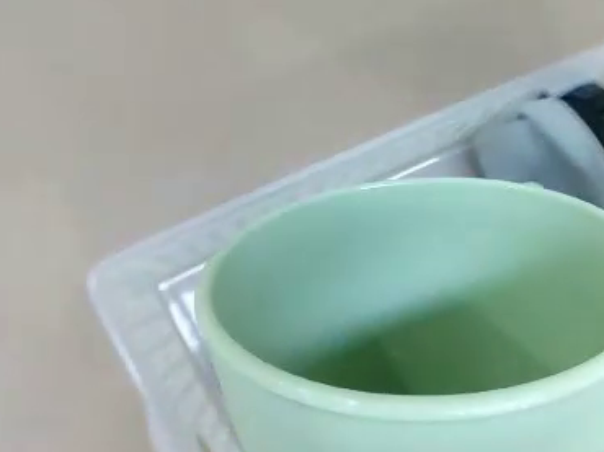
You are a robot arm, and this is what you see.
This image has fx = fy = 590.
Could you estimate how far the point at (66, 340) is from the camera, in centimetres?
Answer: 29.4 centimetres
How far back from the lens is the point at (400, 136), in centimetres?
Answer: 31.4 centimetres
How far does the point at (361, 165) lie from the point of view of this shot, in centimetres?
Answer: 31.2 centimetres
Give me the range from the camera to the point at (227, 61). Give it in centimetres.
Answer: 31.2 centimetres
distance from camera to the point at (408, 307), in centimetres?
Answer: 13.7 centimetres
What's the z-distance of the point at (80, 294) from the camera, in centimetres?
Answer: 29.6 centimetres
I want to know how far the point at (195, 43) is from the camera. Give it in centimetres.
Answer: 31.2 centimetres
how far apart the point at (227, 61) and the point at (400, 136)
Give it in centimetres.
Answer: 10.2 centimetres
